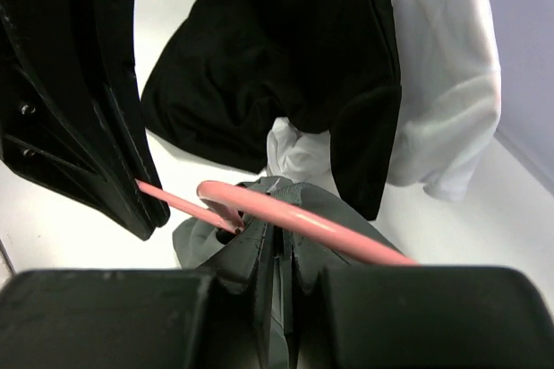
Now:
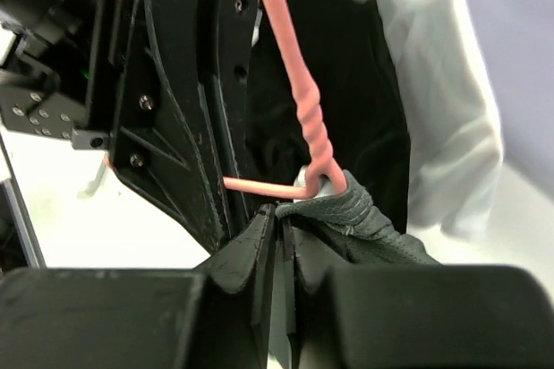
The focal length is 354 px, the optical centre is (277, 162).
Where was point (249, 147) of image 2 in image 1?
[220, 92]
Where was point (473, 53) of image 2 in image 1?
out of view
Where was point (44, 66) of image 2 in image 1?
out of view
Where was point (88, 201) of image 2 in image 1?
hidden
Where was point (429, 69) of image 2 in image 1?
[427, 15]
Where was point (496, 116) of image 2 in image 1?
[498, 73]
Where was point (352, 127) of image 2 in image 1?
[336, 76]
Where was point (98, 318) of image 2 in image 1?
on the gripper
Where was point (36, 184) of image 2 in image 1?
out of view
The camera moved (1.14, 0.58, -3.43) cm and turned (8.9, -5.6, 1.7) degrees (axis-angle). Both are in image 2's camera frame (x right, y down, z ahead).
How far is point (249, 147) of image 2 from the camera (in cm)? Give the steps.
Same point in image 1: (220, 92)
Lens distortion: small
Corrected for the turn = (220, 92) rotated by (-8.9, 5.6, -1.7) degrees = (255, 150)
Disparity in x = 255 - 249 = 6 px, too small to triangulate
Depth by eye ≈ 57.4 cm
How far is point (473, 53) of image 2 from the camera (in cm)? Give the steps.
Same point in image 1: out of view, so can't triangulate
Depth by eye ≈ 30.5 cm
